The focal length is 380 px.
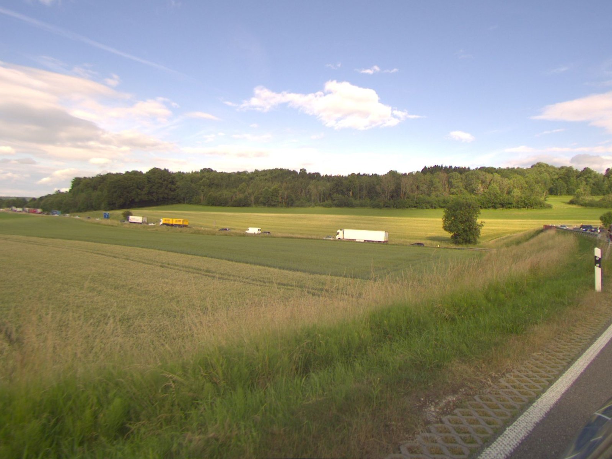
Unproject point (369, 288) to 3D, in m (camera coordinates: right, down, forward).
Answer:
(5.45, 4.91, 32.86)

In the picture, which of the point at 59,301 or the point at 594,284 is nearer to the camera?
the point at 594,284

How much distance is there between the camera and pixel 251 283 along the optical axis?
1301 inches

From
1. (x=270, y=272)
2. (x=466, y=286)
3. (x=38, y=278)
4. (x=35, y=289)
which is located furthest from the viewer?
(x=270, y=272)

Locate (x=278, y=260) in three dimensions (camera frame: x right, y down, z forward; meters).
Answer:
(-3.62, 3.95, 49.82)

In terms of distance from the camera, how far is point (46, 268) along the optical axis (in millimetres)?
34944

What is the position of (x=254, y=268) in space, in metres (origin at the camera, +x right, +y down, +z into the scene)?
(-5.81, 4.23, 42.48)

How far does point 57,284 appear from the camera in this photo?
2778 cm

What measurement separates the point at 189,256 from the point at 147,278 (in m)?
16.4

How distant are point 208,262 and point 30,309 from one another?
2599 cm

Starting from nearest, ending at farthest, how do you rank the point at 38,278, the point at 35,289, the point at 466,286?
the point at 466,286
the point at 35,289
the point at 38,278

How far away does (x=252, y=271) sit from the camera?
40376 mm

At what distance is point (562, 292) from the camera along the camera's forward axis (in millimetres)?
8563

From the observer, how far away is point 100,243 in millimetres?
62367

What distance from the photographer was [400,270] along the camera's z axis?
43737 millimetres

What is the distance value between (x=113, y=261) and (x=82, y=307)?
70.2 ft

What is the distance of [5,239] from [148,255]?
123ft

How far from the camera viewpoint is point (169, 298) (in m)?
26.0

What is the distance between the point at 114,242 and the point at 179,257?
26.8 metres

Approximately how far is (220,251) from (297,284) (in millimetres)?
26761

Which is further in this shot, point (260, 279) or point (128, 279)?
point (260, 279)

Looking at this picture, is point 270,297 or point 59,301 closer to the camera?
point 59,301

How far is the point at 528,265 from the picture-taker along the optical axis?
35.2 feet
